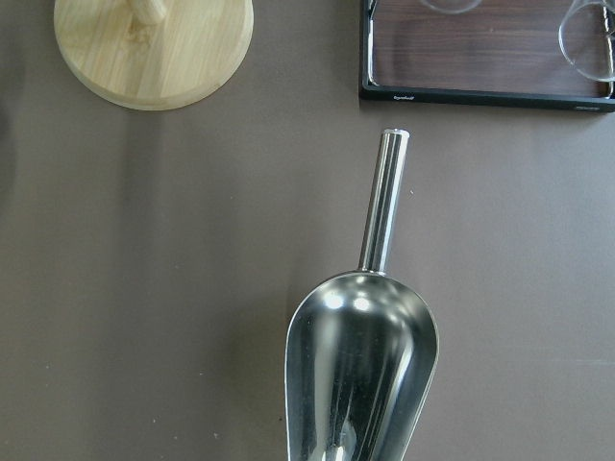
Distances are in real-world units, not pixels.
The Euclidean distance from point (203, 78) to point (206, 254) measures 13.2cm.
The Euclidean distance from point (397, 20) to point (499, 244) measures 19.3cm.
The Euclidean distance from point (231, 26) to point (137, 214) measures 15.9cm.
Relative to the camera, point (203, 78) sits at a depth of 33.3cm.
The estimated depth of point (231, 26) from the camera is 33.9cm.
From the look of it, point (206, 254) is 32.4cm from the camera.
In camera coordinates, point (498, 114) has a depth of 35.1cm.
